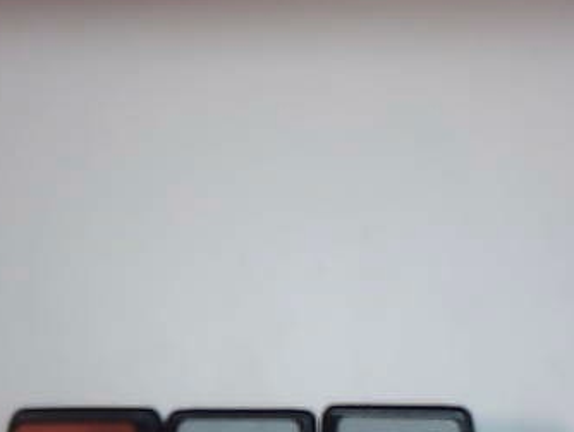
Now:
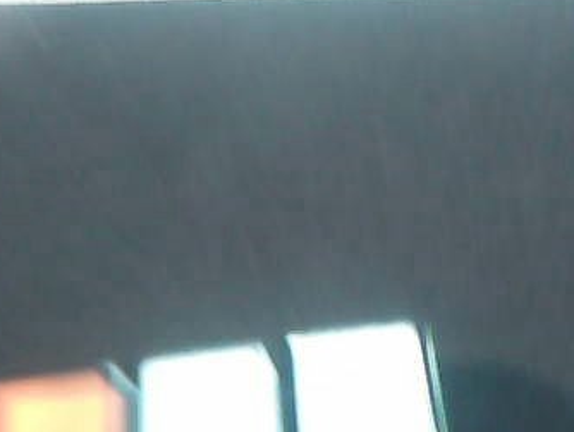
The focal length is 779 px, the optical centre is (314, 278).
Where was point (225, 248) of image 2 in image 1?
out of view
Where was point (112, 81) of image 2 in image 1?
out of view
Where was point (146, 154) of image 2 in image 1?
out of view
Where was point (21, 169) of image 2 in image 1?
out of view
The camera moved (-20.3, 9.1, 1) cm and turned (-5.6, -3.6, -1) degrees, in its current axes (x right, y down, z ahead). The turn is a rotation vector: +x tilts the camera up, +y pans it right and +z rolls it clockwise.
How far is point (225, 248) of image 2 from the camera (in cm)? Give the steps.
Match in image 1: out of view, so can't triangulate
Estimated depth ≈ 17.3 cm
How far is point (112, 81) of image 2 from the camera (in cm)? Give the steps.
Match in image 1: out of view, so can't triangulate
Estimated depth ≈ 19.5 cm
